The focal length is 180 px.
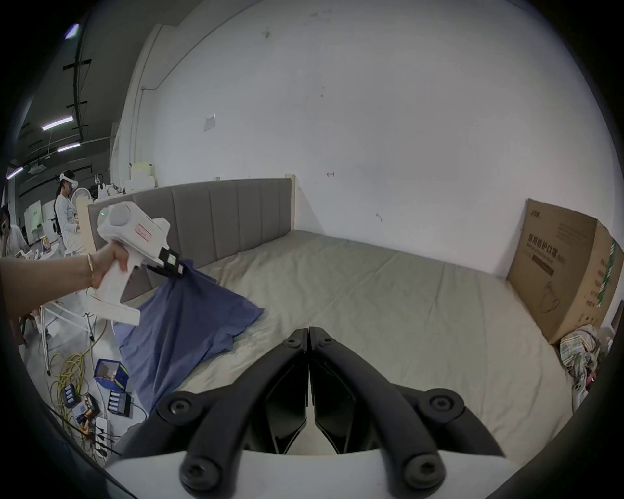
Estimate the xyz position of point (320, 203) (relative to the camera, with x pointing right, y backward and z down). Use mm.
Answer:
(57, -1184, -305)

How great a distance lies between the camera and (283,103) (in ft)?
3.46

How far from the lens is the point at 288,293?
58.2 cm

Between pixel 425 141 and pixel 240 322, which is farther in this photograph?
pixel 425 141

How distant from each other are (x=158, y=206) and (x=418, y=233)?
4.041 feet

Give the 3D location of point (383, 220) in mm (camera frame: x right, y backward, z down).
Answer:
(415, -1025, -174)

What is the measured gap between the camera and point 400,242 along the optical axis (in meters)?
1.01

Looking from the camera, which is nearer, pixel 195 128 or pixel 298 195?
pixel 298 195

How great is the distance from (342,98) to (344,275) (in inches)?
41.12

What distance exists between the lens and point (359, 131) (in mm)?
912

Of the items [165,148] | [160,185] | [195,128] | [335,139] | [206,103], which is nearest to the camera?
[335,139]

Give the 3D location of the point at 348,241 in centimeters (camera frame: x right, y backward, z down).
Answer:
(22.0, -111.2, -5.4)

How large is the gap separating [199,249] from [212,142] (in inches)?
58.04

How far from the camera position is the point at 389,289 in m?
0.62

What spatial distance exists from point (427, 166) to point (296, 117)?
897mm

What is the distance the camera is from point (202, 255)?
70.7 centimetres

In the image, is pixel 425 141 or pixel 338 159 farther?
pixel 338 159

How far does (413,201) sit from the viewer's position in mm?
906

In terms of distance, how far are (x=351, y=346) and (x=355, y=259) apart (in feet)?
1.70

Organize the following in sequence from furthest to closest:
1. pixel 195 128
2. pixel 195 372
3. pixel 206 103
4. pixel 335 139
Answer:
pixel 195 128, pixel 206 103, pixel 335 139, pixel 195 372

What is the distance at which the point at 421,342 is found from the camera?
38.7cm

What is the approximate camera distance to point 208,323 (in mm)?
378

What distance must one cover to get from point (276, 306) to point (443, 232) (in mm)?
947
